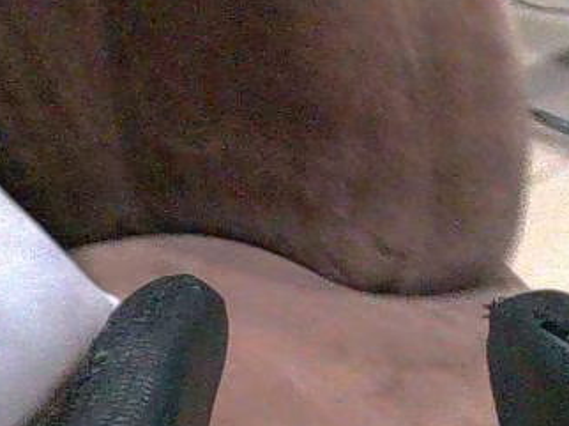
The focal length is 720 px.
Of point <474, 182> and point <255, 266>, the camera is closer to point <474, 182>.
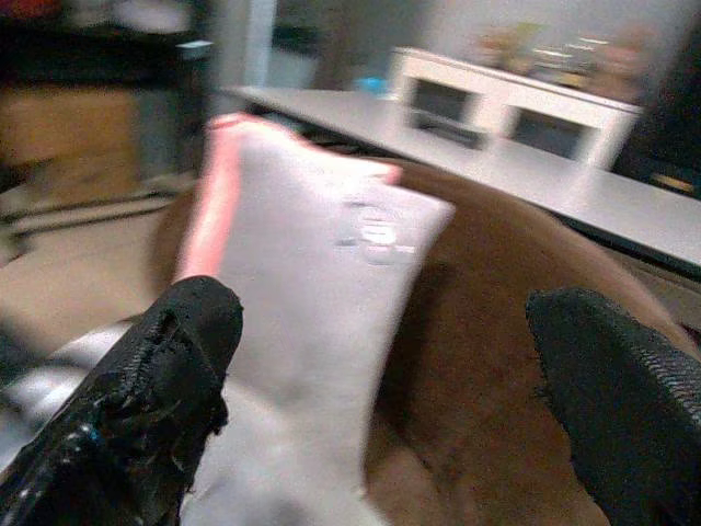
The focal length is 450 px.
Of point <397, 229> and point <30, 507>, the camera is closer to point <30, 507>.
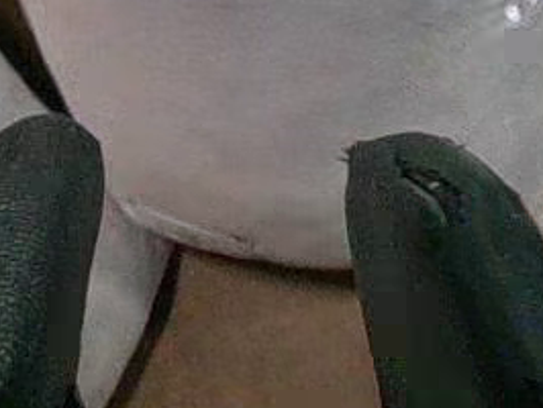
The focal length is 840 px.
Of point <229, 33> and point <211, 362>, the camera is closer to point <229, 33>.
